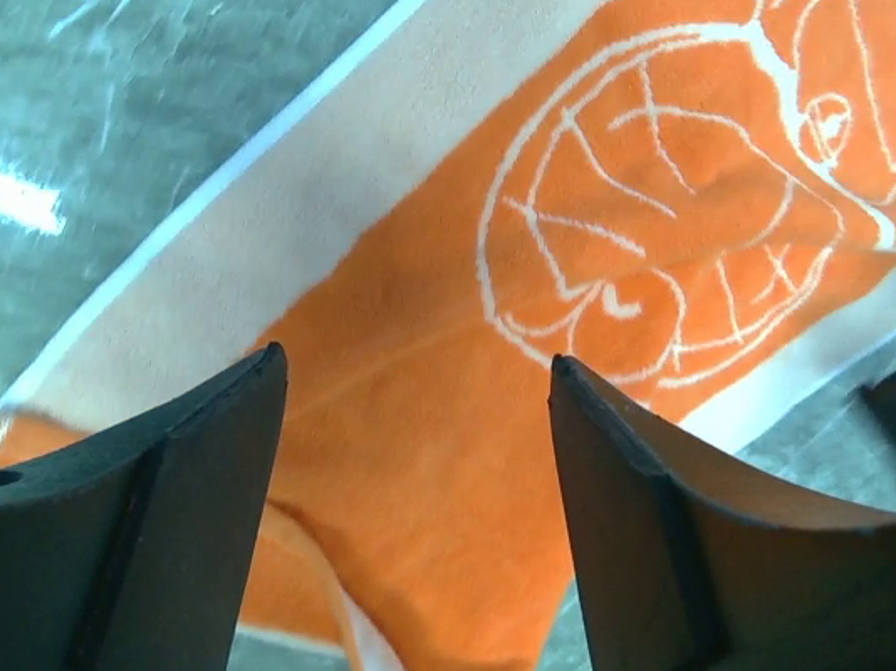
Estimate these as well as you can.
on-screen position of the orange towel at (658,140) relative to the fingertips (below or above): Above.
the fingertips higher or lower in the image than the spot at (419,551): Higher.
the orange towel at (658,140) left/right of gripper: Right.
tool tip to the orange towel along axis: 14.4 centimeters.
